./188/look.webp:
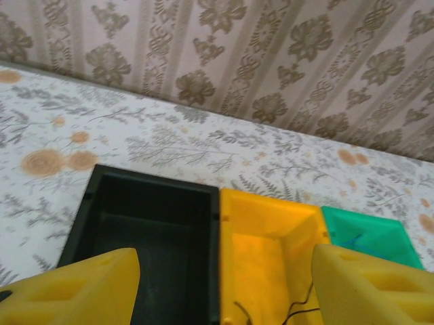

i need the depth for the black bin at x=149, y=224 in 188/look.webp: The black bin at x=149, y=224 in 188/look.webp has a depth from the camera of 0.297 m.
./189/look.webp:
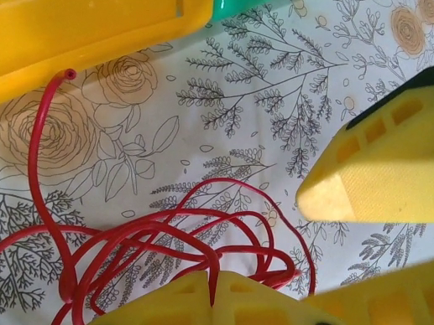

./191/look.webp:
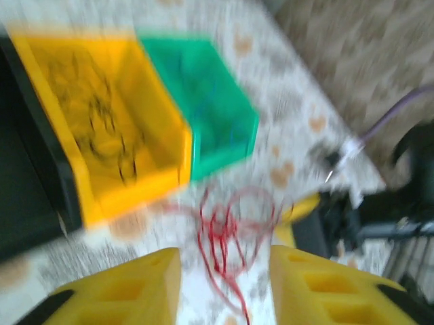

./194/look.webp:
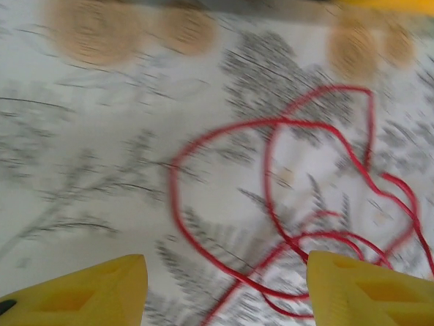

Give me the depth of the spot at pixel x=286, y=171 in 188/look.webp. In camera coordinates, the spot at pixel x=286, y=171 in 188/look.webp has a depth of 0.432 m.
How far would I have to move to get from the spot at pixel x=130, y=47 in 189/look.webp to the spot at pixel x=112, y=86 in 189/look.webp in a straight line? A string stretched from the spot at pixel x=130, y=47 in 189/look.webp to the spot at pixel x=112, y=86 in 189/look.webp would measure 0.031 m.
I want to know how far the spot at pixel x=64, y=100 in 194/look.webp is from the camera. Seen from the camera, the spot at pixel x=64, y=100 in 194/look.webp lies at a depth of 0.119 m.
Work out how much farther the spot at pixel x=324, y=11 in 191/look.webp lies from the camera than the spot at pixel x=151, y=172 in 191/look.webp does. Compared with the spot at pixel x=151, y=172 in 191/look.webp, the spot at pixel x=324, y=11 in 191/look.webp is farther from the lens by 0.364 m.
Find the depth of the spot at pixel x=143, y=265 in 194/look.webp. The spot at pixel x=143, y=265 in 194/look.webp lies at roughly 0.093 m from the camera.
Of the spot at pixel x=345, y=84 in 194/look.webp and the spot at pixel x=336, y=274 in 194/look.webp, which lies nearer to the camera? Looking at the spot at pixel x=345, y=84 in 194/look.webp and the spot at pixel x=336, y=274 in 194/look.webp, what sits nearer the lens is the spot at pixel x=336, y=274 in 194/look.webp.
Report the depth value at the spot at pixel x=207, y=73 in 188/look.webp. The image puts the spot at pixel x=207, y=73 in 188/look.webp at a depth of 0.433 m.
